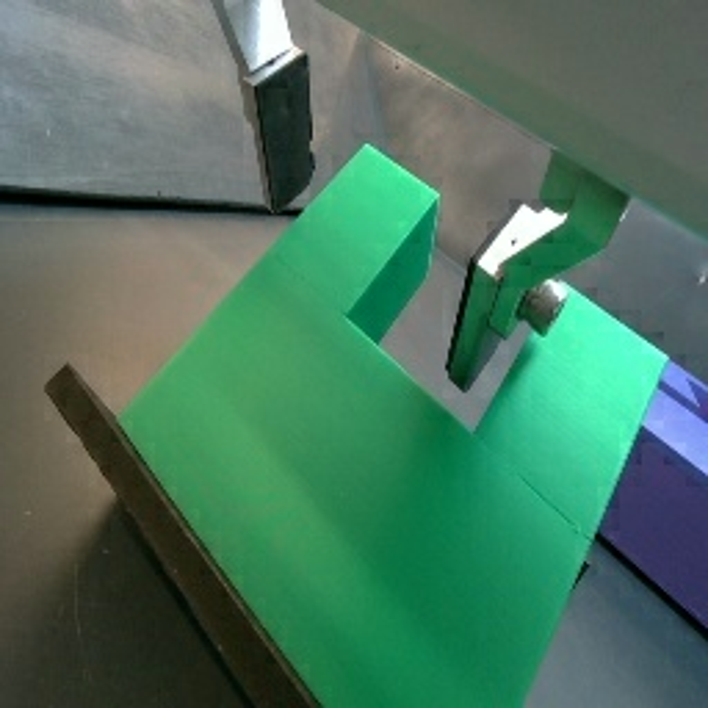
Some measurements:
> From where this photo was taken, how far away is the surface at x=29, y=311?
16.7 cm
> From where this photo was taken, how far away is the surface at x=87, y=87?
24.9 cm
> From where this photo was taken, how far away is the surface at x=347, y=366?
11.3 cm
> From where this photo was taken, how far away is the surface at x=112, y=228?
23.9 cm
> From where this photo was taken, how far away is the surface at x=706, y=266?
44.0 cm
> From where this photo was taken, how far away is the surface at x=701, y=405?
36.4 cm
